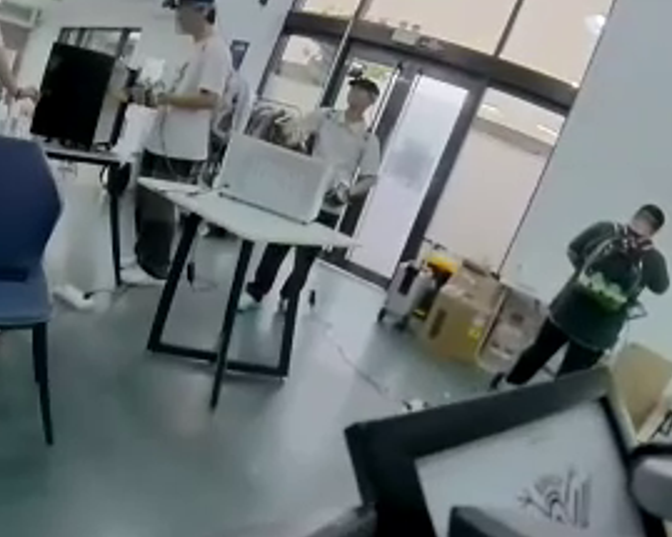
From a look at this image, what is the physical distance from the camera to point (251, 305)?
8.326ft

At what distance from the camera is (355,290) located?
3.818 metres

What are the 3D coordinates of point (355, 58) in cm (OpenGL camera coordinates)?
(16.5, 246.1, -422.4)

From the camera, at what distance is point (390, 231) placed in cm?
413.9

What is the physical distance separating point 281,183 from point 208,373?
89.7 cm

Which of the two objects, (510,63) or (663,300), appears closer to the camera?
(663,300)

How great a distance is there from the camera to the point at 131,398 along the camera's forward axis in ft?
4.455

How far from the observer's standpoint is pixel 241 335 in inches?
83.38

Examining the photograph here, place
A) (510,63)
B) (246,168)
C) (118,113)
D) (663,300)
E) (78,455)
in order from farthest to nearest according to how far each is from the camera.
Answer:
(510,63) → (663,300) → (118,113) → (246,168) → (78,455)

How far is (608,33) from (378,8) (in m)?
2.539

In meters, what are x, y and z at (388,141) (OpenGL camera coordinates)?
(0.548, 1.422, -4.106)

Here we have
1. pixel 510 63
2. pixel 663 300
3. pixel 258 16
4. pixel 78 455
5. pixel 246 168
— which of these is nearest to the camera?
pixel 78 455

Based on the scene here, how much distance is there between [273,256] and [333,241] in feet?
3.712

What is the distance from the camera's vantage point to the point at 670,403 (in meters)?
2.638

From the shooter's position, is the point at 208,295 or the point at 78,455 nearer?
the point at 78,455

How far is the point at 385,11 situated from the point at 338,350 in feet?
12.987

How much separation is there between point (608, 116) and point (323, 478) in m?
3.772

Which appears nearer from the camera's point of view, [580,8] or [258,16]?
[580,8]

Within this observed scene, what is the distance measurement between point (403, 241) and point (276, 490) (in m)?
3.254

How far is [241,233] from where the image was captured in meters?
1.144

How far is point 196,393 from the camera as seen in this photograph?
1521 mm

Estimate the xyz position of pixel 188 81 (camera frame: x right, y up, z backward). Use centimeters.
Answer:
(-82.7, 103.2, -200.9)

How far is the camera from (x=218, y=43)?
6.632 feet
